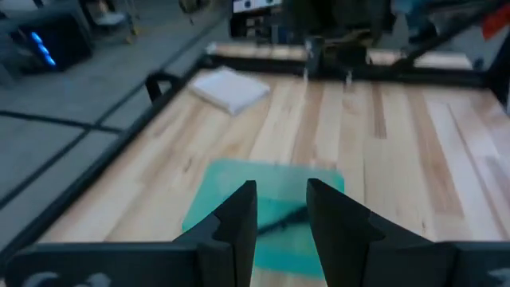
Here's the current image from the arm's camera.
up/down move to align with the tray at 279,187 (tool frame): Down 6 in.
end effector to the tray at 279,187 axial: 11 in.
